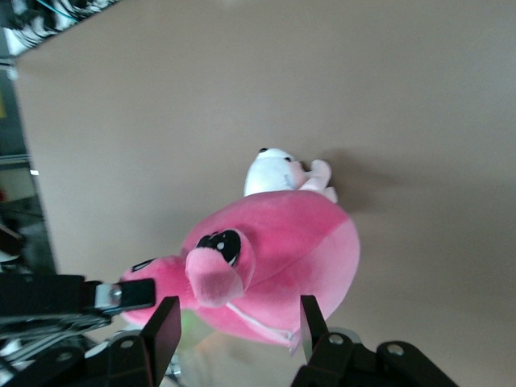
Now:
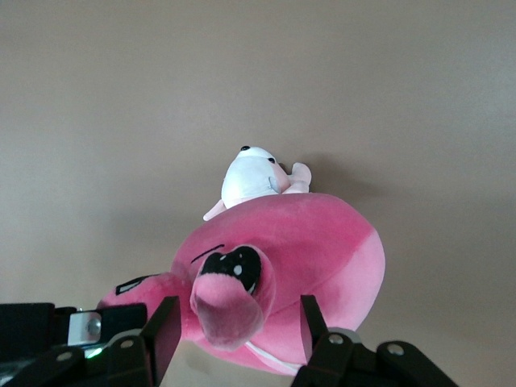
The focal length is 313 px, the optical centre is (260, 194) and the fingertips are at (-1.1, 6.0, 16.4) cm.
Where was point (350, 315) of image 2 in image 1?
[323, 290]
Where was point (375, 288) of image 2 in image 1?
[350, 267]
